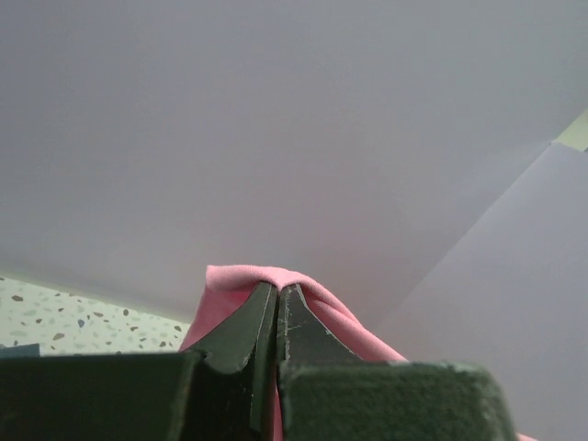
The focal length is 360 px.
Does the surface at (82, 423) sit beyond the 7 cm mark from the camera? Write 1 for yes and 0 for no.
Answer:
0
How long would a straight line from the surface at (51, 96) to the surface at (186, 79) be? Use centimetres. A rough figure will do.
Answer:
22 cm.
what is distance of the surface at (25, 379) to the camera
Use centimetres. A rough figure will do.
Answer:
3 cm.
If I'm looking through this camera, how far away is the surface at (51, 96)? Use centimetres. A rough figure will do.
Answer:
60 cm.
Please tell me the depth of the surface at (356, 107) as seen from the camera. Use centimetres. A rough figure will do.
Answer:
76 cm.
